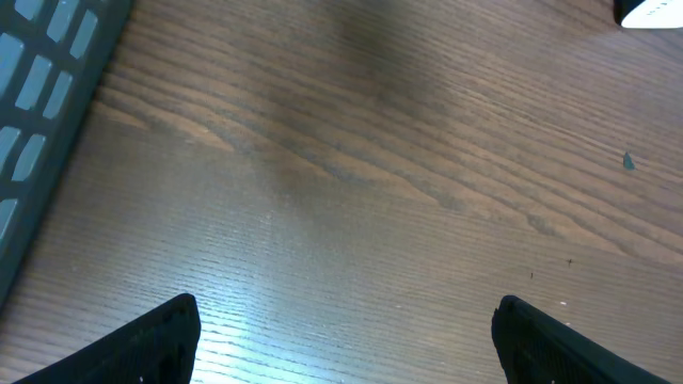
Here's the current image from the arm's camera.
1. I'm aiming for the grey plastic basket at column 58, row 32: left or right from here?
Left, judging by the image.
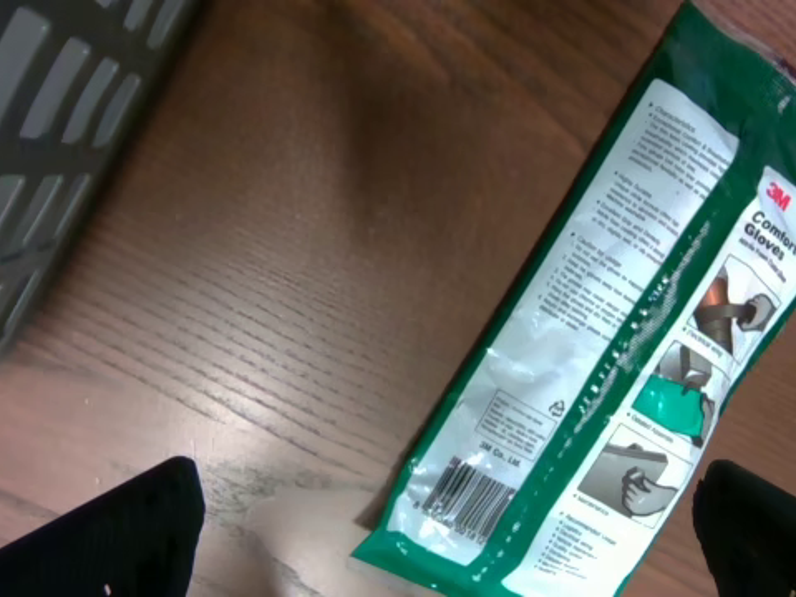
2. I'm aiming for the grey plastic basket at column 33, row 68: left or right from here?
Left, judging by the image.
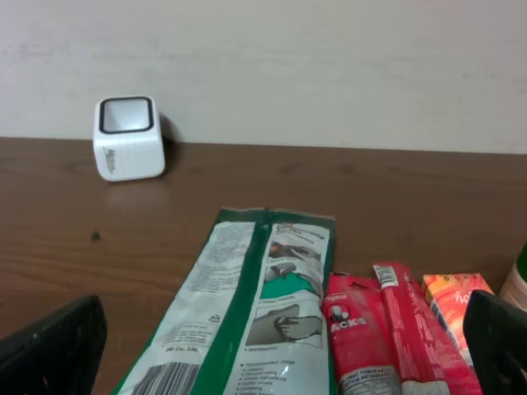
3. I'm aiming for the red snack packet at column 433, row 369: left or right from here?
Right, judging by the image.
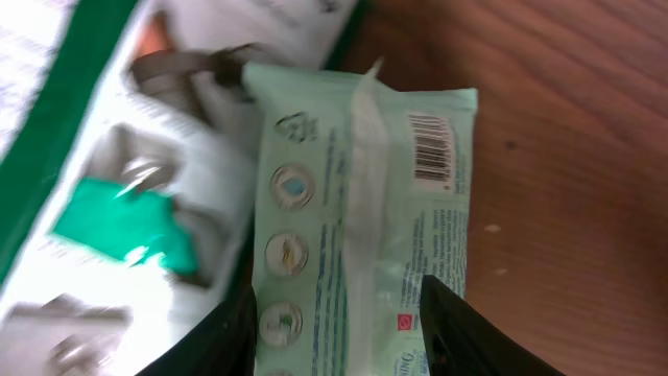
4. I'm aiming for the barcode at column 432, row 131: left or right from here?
Right, judging by the image.
